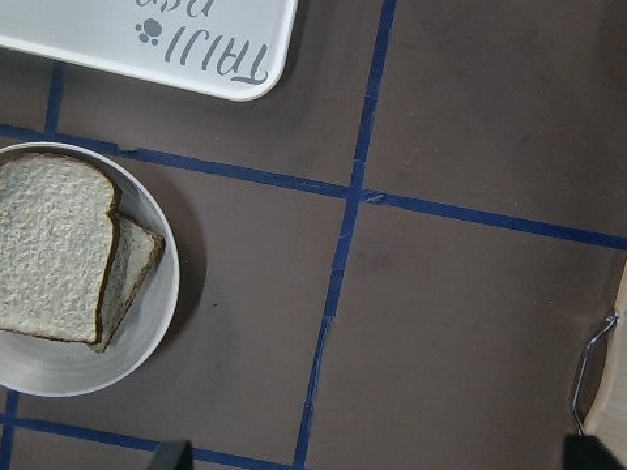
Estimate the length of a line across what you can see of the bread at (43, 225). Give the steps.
Actual span ≈ 13.5 cm
Opposite edges: (23, 332), (57, 155)
Span in pixels = √((57 − 23)² + (332 − 155)²) = 180 px
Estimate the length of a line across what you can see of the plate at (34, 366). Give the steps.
Actual span ≈ 20.2 cm
Opposite edges: (50, 142), (50, 396)
Span in pixels = 396 − 142 = 254 px
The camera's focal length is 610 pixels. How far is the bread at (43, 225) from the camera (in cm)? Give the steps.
Distance from the camera = focal length × actual span ÷ span in pixels = 610 × 13.5 ÷ 180 = 45.8 cm
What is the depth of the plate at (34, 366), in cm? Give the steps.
Distance from the camera = focal length × actual span ÷ span in pixels = 610 × 20.2 ÷ 254 = 48.5 cm
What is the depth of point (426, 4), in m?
0.468
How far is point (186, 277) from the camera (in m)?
0.497
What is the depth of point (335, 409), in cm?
50.7
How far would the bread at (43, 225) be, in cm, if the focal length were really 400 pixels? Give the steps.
Distance from the camera = focal length × actual span ÷ span in pixels = 400 × 13.5 ÷ 180 = 30.0 cm
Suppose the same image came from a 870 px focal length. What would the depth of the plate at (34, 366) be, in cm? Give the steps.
Distance from the camera = focal length × actual span ÷ span in pixels = 870 × 20.2 ÷ 254 = 69.2 cm
